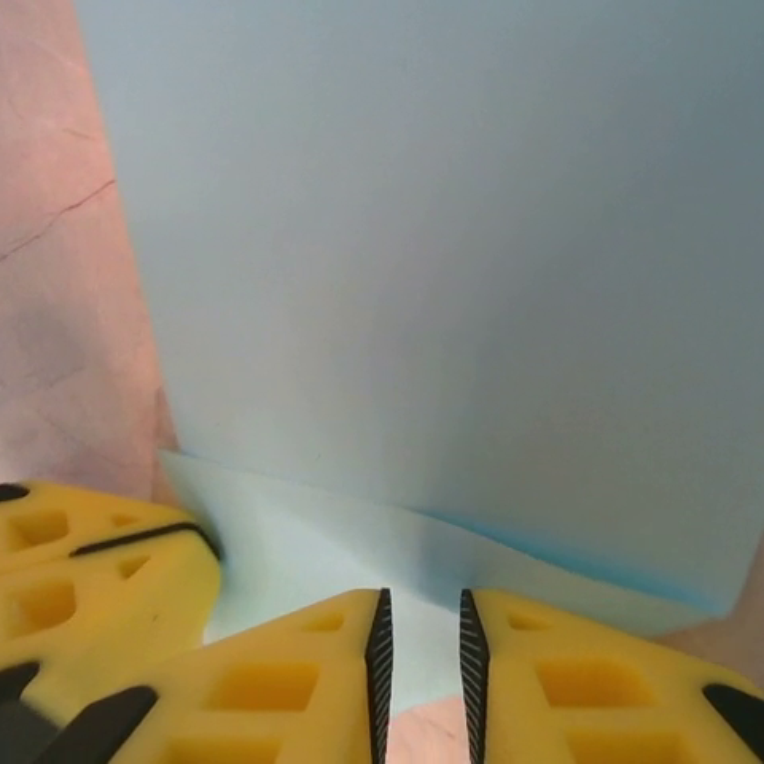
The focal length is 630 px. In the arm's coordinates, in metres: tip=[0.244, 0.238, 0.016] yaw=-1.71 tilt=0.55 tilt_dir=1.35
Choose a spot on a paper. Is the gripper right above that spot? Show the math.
Paper: pixel (301, 545)
Going straight down, the gripper lands at: (447, 593)
Error right in the image ≈ -0.030 m
Error up in the image ≈ -0.003 m
Image right, in the arm's axes = (cos(yaw), sin(yaw)) = (cos(-1.71), sin(-1.71)) = (-0.139, -0.990)
Image up, in the arm's axes = (-sin(yaw), cos(yaw)) = (0.990, -0.139)
Move = error right * image right + error up * image up = -0.030 * (-0.139, -0.990) + (-0.003) * (0.990, -0.139) = (0.001, 0.030) m
Target = tip + move = (0.244, 0.238) + (0.001, 0.030) = (0.245, 0.268) m
Length of the move = sqrt(0.001^2 + 0.030^2) = 0.030 m
Lined up (within 0.02 m)? 0.030 >= 0.02, so no
